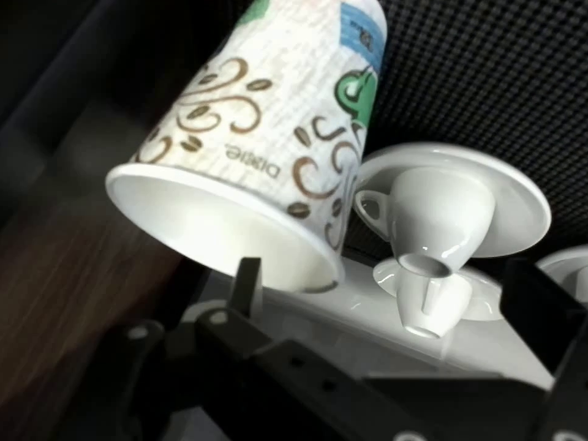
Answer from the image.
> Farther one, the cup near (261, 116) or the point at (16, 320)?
the point at (16, 320)
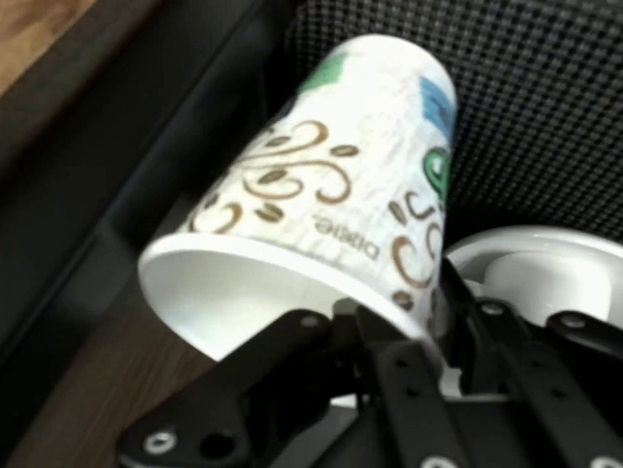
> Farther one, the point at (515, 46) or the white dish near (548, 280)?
the white dish near (548, 280)
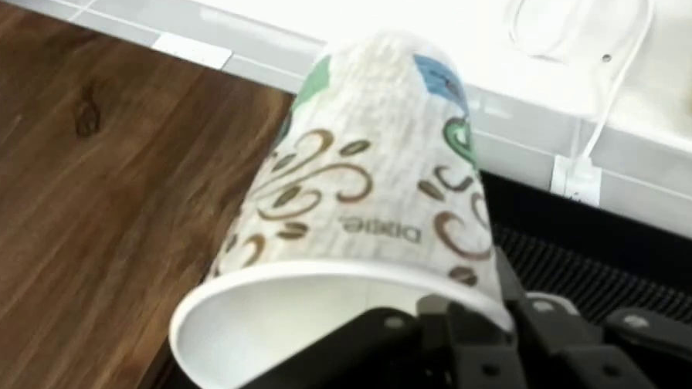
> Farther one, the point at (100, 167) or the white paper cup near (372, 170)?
the point at (100, 167)
